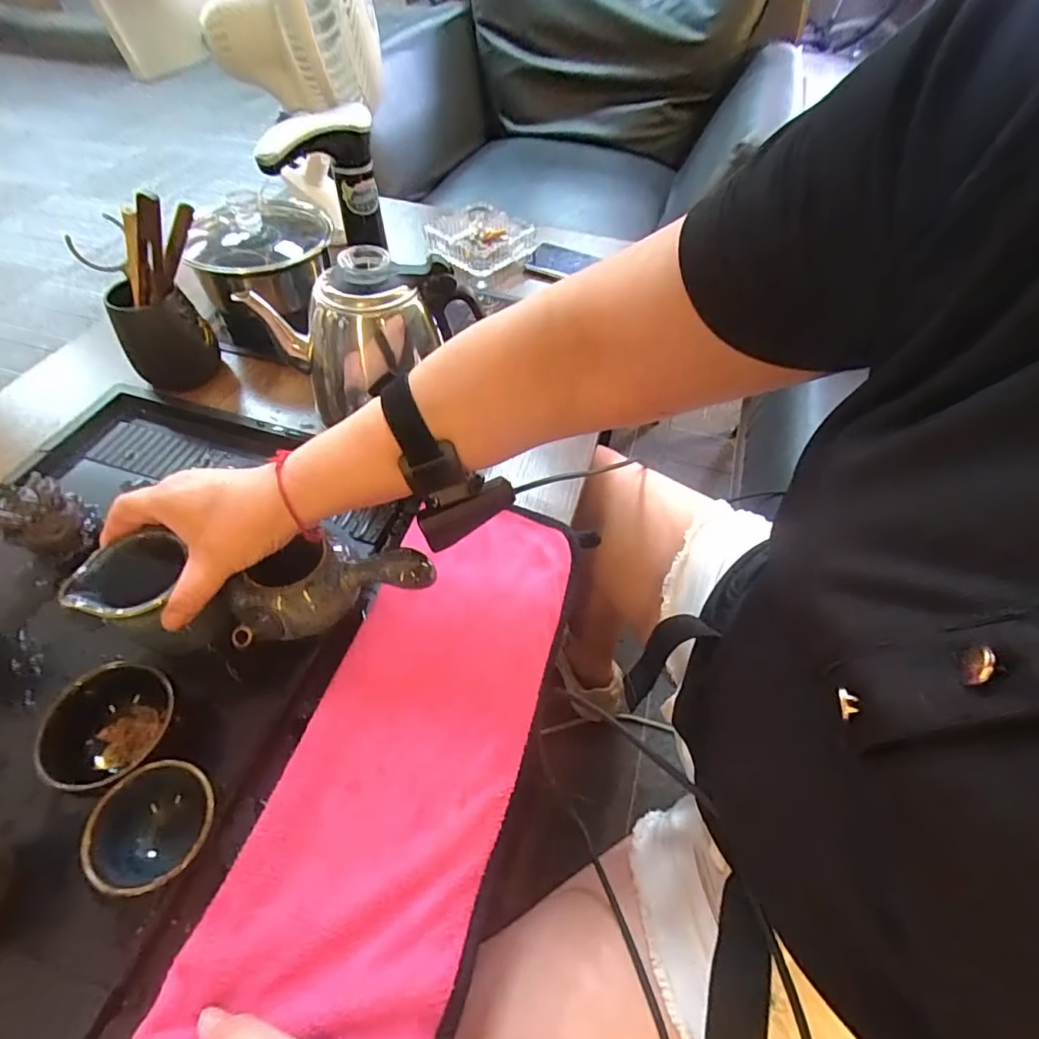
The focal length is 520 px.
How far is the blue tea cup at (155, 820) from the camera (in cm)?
29.4
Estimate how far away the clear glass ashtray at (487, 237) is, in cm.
72.1
